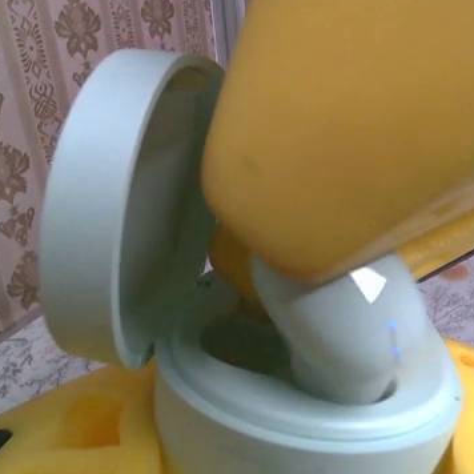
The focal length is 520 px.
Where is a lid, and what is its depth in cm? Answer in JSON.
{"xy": [99, 277], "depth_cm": 4.8}
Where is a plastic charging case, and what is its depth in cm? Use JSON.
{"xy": [108, 171], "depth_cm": 4.7}
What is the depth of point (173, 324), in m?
0.064
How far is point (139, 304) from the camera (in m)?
0.062
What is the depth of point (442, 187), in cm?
3.8
